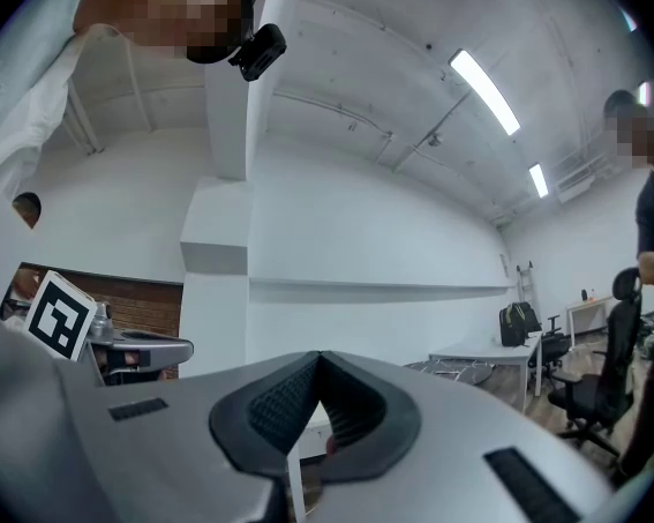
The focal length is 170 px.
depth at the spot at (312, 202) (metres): 1.5
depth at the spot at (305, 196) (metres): 1.5
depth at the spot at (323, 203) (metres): 1.5
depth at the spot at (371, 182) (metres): 1.9
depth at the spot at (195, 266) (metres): 0.9
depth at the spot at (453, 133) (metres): 1.7
